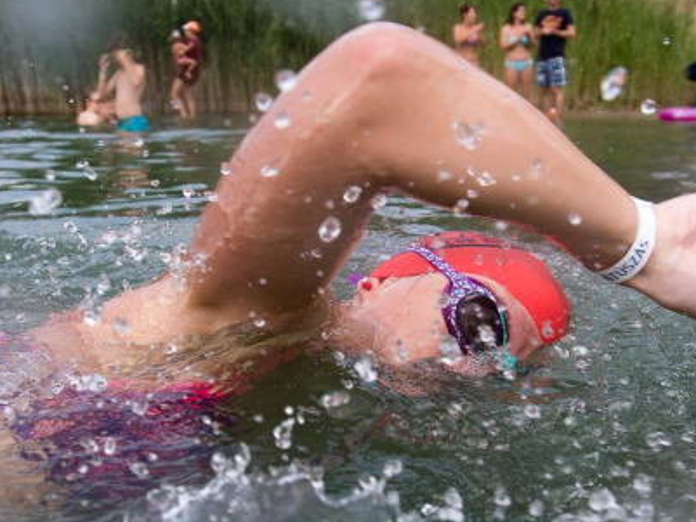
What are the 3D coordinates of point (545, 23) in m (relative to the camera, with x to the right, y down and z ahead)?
(2.58, -3.09, 12.27)

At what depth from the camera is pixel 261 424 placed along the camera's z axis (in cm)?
206

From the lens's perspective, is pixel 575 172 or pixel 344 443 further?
pixel 344 443

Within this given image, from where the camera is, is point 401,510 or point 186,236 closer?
point 401,510

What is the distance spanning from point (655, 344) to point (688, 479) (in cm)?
91

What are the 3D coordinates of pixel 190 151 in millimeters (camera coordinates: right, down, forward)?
(-1527, -1051, 8939)

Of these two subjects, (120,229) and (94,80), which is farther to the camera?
(94,80)

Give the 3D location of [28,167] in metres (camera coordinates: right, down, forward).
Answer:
(-2.65, -0.77, 7.65)

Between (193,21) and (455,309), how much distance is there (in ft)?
43.2

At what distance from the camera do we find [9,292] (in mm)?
3470

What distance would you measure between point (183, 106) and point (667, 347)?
12.2 metres

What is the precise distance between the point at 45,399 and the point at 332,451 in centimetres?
63

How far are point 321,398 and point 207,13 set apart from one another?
43.5 ft

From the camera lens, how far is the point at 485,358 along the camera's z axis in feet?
7.66

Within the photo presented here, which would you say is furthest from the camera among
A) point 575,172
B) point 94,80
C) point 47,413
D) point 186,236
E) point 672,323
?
point 94,80

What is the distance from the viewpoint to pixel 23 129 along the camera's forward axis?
39.4 ft

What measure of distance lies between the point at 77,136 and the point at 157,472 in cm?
977

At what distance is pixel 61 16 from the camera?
605 inches

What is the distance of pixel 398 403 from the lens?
7.21 ft

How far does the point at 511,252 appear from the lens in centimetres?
252

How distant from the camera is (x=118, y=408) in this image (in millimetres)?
1939

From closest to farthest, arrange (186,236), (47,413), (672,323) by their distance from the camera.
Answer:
(47,413)
(672,323)
(186,236)

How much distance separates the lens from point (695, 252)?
1768mm
